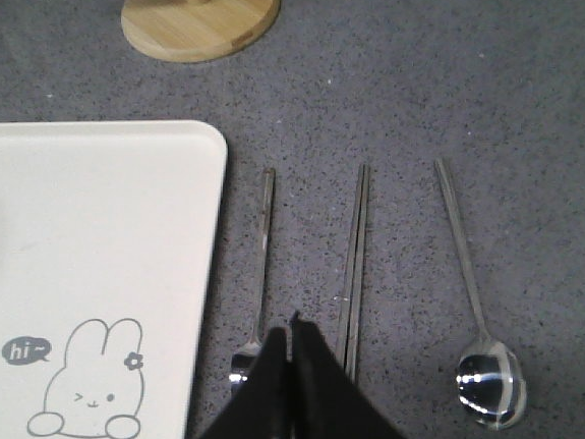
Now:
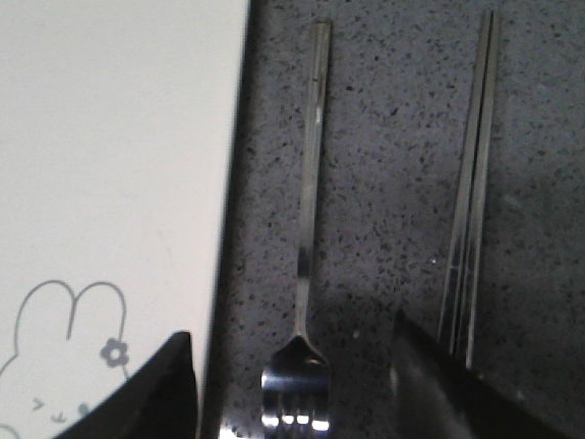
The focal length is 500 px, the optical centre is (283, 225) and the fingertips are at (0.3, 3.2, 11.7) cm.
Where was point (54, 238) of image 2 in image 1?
[95, 293]
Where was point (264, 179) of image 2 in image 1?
[233, 255]
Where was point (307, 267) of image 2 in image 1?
[259, 305]
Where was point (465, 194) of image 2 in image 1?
[351, 260]
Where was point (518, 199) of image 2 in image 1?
[382, 263]
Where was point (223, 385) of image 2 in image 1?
[205, 378]
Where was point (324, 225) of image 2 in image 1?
[270, 280]
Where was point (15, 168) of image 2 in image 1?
[71, 252]
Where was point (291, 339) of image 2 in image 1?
[248, 347]
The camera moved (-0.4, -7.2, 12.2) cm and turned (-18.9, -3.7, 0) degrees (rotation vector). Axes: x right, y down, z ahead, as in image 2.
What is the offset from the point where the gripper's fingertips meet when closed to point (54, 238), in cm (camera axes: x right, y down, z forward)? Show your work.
In image 1: (95, 293)
Lens distortion: small
With the camera's turn undone = (95, 293) rotated by (18.9, 3.7, 0) degrees = (130, 127)
Disparity in y = 127 - 238 = -111 px
Pixels from centre = 127 - 225 = -98 px
Depth = (focal length · move down - pixels from centre · move ahead) / disparity = (500 · (-7.2) - (-98) · 12.2) / (-111) = (-3600 - (-1195.6)) / (-111) = -2404.4 / (-111) = 21.7 cm
Right of the camera = (x - centre x) · depth / focal length = (54 - 283) · 21.7 / 500 = -9.9 cm
Down from the camera = (y - centre y) · depth / focal length = (238 - 225) · 21.7 / 500 = 0.6 cm
Offset = (right, down, depth) - fingertips = (-9.9, 0.6, 21.7) - (0.3, 3.2, 11.7) = (-10.2, -2.6, 10.0) cm
Would closing now pinch that exact spot? no
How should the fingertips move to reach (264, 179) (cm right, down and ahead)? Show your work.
In image 1: (233, 255)
Lens distortion: small
With the camera's turn undone = (233, 255) rotated by (18.9, 3.7, 0) degrees = (265, 87)
Disparity in y = 87 - 179 = -92 px
Pixels from centre = 87 - 225 = -138 px
Depth = (focal length · move down - pixels from centre · move ahead) / disparity = (500 · (-7.2) - (-138) · 12.2) / (-92) = (-3600 - (-1683.6)) / (-92) = -1916.4 / (-92) = 20.8 cm
Right of the camera = (x - centre x) · depth / focal length = (264 - 283) · 20.8 / 500 = -0.8 cm
Down from the camera = (y - centre y) · depth / focal length = (179 - 225) · 20.8 / 500 = -1.9 cm
Offset = (right, down, depth) - fingertips = (-0.8, -1.9, 20.8) - (0.3, 3.2, 11.7) = (-1.1, -5.1, 9.1) cm
Would closing now pinch that exact spot? no
